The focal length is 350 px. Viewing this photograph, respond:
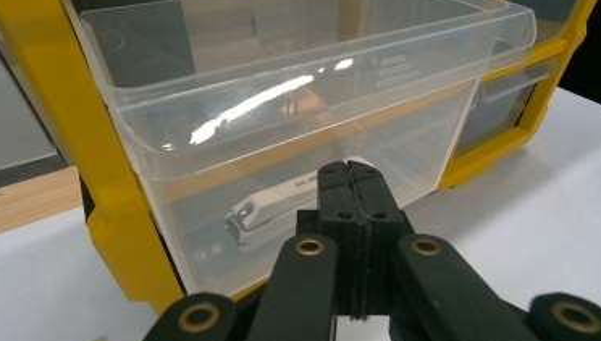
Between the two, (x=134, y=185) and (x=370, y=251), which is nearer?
(x=370, y=251)

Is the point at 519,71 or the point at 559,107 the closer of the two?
the point at 519,71

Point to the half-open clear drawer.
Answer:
(306, 99)

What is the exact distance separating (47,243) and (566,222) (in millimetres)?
437

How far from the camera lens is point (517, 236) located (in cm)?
28.7

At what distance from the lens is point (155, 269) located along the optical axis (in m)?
0.177

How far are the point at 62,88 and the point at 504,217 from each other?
0.327 meters

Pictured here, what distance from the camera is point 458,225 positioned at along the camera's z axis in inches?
11.68

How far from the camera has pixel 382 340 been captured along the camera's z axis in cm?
22.5

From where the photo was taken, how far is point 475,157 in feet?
1.074

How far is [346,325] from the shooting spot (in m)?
0.233

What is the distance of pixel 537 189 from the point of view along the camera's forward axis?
0.329 meters

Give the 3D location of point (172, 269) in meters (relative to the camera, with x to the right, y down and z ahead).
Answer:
(-0.067, 0.051, 0.184)

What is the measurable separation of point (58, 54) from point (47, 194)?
0.312 meters

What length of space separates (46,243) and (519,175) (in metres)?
0.433

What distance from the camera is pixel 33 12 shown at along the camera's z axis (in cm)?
10.0

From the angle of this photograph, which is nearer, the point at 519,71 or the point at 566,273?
the point at 566,273

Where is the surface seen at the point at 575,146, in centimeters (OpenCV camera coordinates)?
(30.7, -2.7, 38.0)
